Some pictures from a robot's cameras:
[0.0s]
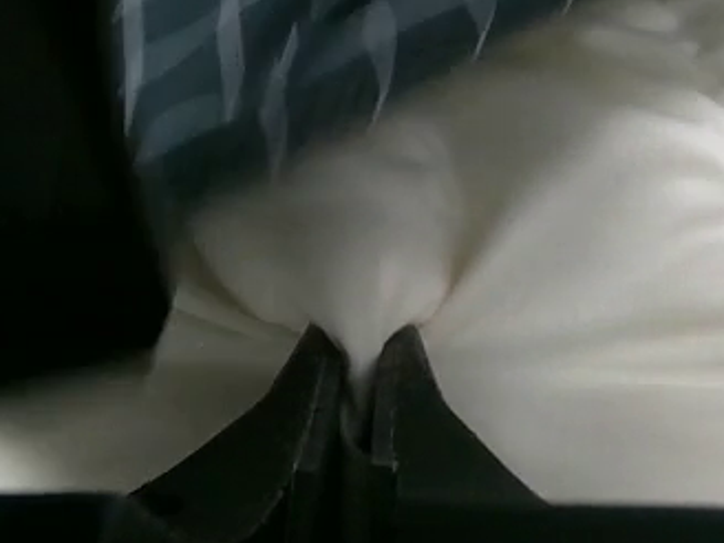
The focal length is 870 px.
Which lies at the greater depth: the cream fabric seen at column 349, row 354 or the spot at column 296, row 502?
The cream fabric seen at column 349, row 354, I'd say.
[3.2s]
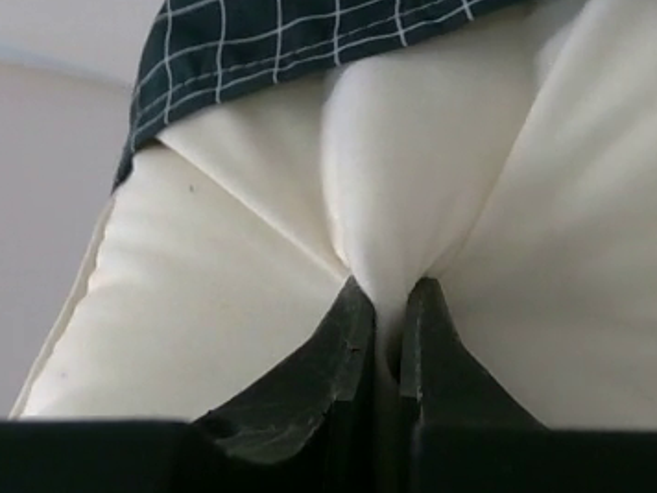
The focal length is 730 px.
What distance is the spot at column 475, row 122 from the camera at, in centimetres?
Roughly 19.7 cm.
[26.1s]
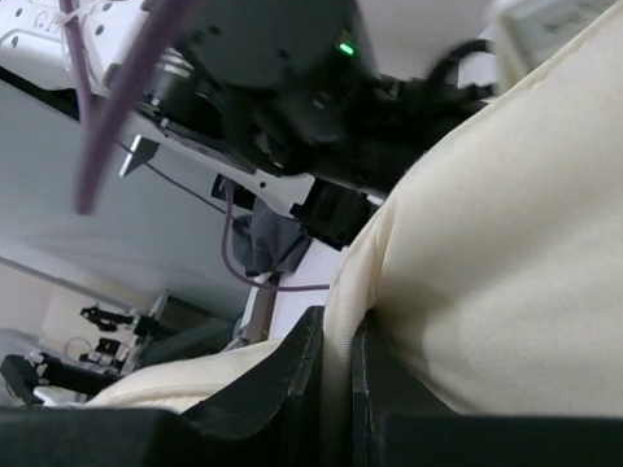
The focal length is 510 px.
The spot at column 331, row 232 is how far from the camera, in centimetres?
55.4 cm from the camera.
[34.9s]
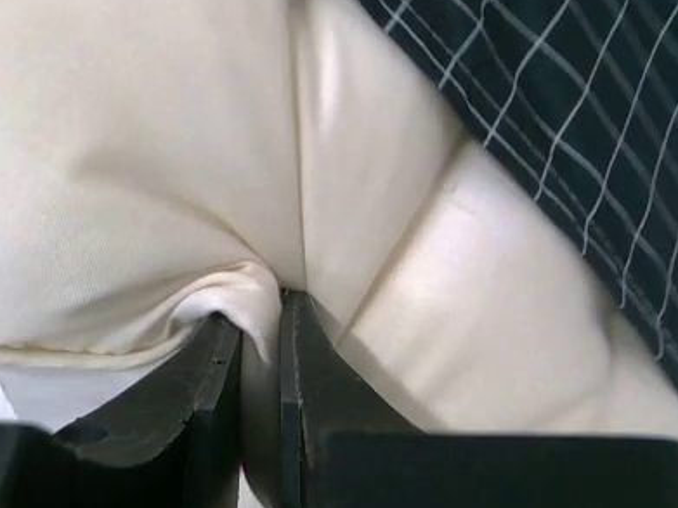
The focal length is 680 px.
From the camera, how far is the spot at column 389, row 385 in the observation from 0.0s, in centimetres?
11.5 cm, roughly.
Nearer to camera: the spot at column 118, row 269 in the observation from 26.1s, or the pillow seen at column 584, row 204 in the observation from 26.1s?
That would be the pillow seen at column 584, row 204 in the observation from 26.1s.
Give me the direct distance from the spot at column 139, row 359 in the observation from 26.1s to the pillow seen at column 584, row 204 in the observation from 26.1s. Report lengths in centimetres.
The distance is about 216.3 cm.
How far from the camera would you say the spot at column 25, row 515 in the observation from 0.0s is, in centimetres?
3.6 cm or so.
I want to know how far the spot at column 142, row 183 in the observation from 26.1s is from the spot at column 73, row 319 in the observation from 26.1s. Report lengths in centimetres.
Straight line: 80.9 cm.
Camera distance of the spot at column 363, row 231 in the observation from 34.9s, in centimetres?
Maybe 15.3 cm.
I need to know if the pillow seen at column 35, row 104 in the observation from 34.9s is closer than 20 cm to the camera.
Yes
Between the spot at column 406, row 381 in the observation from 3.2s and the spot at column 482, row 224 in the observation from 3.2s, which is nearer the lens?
The spot at column 406, row 381 in the observation from 3.2s is closer to the camera.
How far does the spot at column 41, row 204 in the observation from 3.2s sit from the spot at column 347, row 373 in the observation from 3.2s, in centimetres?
My estimate is 77.7 cm.
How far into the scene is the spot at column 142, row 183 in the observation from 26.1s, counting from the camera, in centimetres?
Approximately 219.8 cm.
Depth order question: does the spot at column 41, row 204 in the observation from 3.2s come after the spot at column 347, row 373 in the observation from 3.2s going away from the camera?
Yes
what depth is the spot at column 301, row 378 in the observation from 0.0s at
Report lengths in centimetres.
11.9 cm.
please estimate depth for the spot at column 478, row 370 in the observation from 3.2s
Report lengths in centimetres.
It's roughly 9.7 cm from the lens.
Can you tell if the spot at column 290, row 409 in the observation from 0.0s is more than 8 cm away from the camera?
Yes
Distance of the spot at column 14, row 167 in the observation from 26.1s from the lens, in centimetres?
Depth: 220.5 cm.
